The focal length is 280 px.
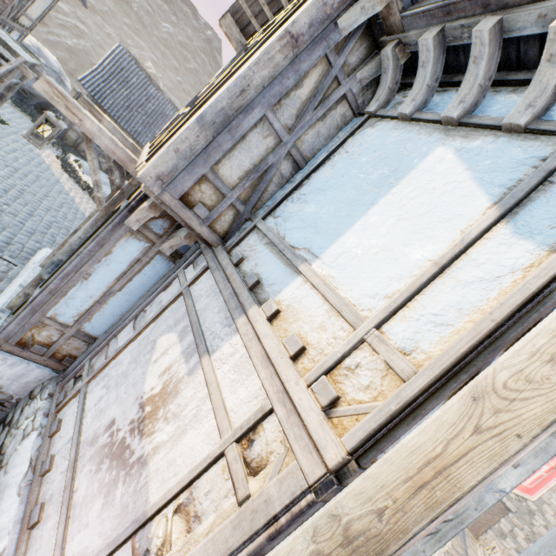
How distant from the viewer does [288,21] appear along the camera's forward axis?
117 inches

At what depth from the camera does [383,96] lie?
3.03 m

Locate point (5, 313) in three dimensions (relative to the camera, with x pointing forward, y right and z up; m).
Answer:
(4.10, -4.01, -0.52)

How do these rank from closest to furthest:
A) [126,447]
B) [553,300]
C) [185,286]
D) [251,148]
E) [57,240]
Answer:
[553,300] < [126,447] < [251,148] < [185,286] < [57,240]

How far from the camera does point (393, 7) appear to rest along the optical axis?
8.70 ft

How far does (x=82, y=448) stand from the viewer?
2848 millimetres

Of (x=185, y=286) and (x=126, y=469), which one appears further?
(x=185, y=286)

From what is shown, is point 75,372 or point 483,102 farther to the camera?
point 75,372

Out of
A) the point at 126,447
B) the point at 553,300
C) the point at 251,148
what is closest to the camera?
the point at 553,300

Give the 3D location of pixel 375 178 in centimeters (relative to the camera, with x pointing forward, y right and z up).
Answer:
(256, 90, 92)

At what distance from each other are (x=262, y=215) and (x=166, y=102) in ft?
61.0

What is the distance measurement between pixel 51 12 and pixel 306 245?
6089 cm

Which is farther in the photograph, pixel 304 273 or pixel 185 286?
pixel 185 286

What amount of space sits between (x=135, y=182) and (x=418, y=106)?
3664mm

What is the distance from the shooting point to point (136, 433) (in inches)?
99.1

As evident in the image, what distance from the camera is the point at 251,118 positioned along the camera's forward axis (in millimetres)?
2936

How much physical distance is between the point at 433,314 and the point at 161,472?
7.41 ft

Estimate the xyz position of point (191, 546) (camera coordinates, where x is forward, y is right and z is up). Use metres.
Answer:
(1.67, -0.52, -1.61)

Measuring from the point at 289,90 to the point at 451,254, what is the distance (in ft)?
8.00

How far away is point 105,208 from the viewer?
13.2 ft

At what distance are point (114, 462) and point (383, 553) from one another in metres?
2.41

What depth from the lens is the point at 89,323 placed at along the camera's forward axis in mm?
3965

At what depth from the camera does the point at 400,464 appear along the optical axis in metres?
1.18
